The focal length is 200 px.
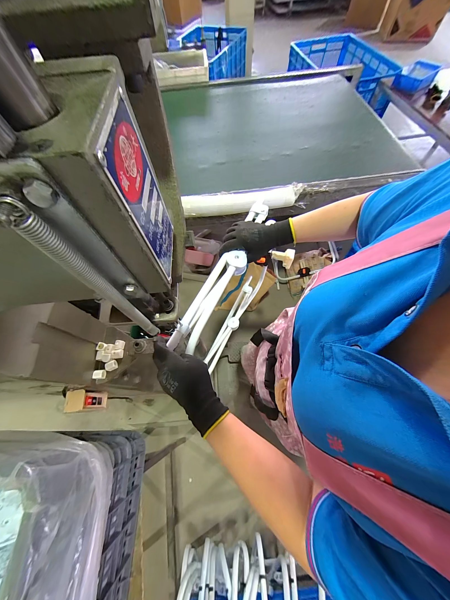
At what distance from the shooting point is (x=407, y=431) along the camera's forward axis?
138mm

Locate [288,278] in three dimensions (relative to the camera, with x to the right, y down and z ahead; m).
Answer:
(0.489, -0.165, 1.559)

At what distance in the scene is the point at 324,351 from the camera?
202 mm

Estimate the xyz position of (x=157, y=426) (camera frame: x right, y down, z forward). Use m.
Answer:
(-0.403, 0.753, 1.214)

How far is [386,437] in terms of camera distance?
0.471 feet

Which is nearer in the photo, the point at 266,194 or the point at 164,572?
the point at 266,194

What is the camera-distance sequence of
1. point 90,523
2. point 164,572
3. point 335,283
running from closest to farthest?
1. point 335,283
2. point 90,523
3. point 164,572

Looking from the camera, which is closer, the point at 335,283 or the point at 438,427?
the point at 438,427

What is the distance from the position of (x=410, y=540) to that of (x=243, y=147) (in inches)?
51.90

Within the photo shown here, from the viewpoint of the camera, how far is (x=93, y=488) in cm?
37.4

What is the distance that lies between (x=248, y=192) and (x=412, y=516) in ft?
2.961

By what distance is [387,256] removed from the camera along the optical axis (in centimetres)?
19.8

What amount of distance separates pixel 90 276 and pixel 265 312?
1.552 metres

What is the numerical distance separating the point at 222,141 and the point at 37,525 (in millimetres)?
1434

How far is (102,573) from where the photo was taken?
416 millimetres

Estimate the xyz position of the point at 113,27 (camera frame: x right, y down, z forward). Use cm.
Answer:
(-6.8, -16.7, 12.5)

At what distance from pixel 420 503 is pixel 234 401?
4.143ft

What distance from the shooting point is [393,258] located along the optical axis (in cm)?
19.3

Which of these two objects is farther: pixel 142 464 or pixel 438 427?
pixel 142 464

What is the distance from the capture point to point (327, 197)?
0.841 meters

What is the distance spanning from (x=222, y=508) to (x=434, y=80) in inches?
131.95

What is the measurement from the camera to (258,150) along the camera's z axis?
103.4cm

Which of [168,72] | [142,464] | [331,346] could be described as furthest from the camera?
[168,72]
